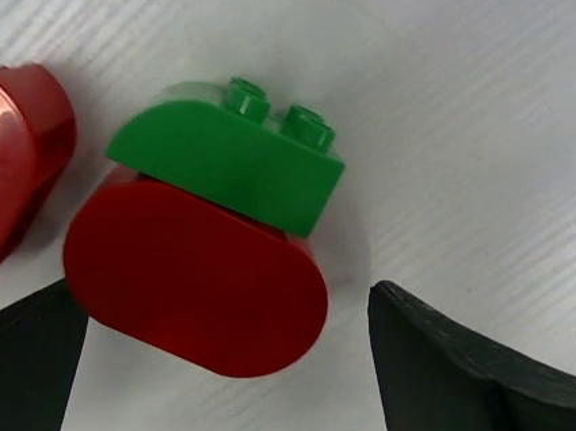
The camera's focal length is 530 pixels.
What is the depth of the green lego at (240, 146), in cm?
11.1
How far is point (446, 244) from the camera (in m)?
0.15
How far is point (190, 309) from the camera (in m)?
0.12
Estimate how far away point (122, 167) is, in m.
0.12
